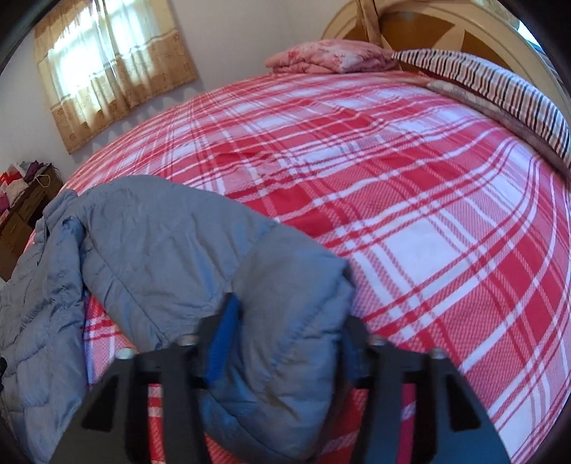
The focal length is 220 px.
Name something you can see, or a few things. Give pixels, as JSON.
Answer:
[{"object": "striped pillow", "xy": [500, 81]}]

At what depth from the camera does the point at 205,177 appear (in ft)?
0.805

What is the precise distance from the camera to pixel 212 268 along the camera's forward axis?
137 millimetres

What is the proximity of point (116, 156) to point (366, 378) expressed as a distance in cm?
81.1

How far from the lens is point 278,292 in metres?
0.102

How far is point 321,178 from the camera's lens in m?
0.195

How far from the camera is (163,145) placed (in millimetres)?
404

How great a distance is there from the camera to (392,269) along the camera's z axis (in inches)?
4.83

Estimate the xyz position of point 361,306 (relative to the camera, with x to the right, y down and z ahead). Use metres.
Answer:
(0.047, 0.034, 0.113)

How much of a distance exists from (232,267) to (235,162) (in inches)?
6.58

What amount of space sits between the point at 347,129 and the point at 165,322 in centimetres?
30.6

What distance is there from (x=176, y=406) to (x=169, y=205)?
0.191 metres

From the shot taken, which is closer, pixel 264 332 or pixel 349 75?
pixel 264 332

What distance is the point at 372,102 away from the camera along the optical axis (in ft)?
1.108

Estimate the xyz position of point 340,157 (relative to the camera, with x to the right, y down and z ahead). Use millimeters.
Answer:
(67, -94, 216)

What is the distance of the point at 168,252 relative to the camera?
0.155 m

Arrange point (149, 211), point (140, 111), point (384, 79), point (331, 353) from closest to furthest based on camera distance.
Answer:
point (331, 353) → point (149, 211) → point (384, 79) → point (140, 111)

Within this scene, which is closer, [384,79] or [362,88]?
[362,88]
